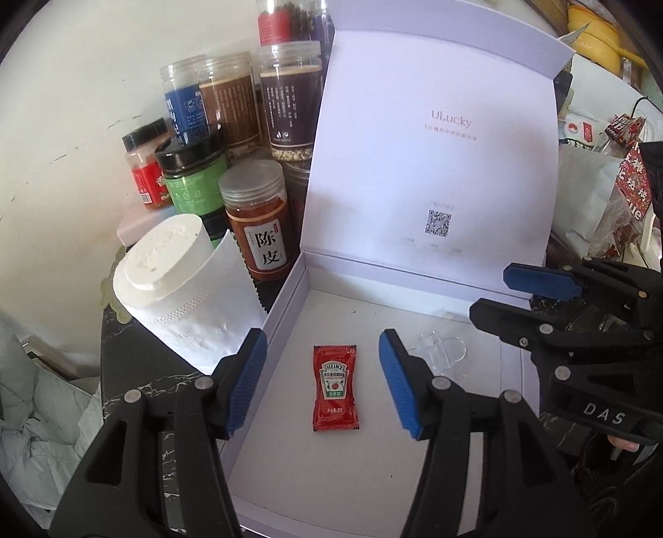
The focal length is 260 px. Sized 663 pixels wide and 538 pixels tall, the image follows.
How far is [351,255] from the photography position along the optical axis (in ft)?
0.705

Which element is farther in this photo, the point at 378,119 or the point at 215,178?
the point at 215,178

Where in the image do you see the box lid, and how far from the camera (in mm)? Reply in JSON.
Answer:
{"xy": [435, 145], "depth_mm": 172}

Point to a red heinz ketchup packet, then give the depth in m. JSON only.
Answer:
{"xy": [335, 389], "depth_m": 0.189}

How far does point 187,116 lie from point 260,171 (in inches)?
5.00

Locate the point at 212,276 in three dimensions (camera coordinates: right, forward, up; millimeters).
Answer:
(-63, 134, -6)

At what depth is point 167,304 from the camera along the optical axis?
11.6 centimetres

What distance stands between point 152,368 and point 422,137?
1.094ft

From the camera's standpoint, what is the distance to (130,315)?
0.245 metres

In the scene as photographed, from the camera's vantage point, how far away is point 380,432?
0.167 metres

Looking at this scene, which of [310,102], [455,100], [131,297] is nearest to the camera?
[131,297]

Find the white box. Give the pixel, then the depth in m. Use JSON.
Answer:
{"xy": [286, 314], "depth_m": 0.213}

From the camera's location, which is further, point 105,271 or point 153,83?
point 105,271

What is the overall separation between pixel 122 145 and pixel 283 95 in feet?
0.796

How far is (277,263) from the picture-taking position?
256 mm

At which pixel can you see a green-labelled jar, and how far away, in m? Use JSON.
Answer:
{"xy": [194, 182], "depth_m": 0.199}

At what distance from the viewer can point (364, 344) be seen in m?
0.221

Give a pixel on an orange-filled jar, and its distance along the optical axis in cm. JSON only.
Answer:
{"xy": [260, 219], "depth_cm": 21.4}

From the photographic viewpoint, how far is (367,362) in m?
0.209

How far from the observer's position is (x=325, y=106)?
0.620 ft

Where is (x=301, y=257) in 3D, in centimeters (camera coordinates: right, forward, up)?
(-1.9, 22.3, 0.7)

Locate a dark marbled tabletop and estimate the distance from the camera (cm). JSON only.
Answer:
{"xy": [137, 372], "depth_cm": 20.0}

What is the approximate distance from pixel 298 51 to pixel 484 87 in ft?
0.537
